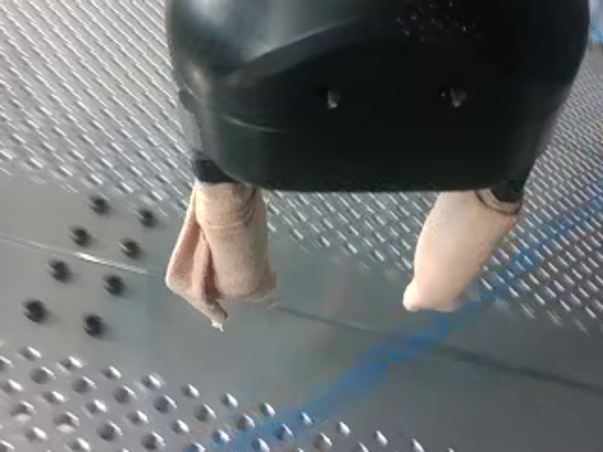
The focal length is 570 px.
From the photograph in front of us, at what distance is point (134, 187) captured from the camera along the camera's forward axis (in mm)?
394

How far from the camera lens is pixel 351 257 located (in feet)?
1.295

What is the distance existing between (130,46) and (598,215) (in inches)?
17.90

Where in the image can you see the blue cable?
(396, 345)

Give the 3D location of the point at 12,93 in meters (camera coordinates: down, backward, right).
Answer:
(-0.100, -0.439, -0.217)

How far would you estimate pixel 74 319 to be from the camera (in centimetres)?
30.5

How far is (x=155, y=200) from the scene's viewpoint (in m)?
0.389

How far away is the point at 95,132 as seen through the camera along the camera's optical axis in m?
0.429

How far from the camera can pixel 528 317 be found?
0.393 m

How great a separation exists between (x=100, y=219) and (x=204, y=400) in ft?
0.467

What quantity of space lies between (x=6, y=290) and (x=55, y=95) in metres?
0.200

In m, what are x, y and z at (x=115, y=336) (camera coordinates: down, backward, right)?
(0.058, -0.304, -0.098)

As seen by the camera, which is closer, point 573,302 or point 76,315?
point 76,315

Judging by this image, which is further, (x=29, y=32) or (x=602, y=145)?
(x=602, y=145)

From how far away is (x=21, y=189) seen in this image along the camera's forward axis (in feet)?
1.205

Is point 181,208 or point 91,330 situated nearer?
point 91,330

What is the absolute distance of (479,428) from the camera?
314 mm

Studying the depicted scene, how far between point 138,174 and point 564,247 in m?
0.340
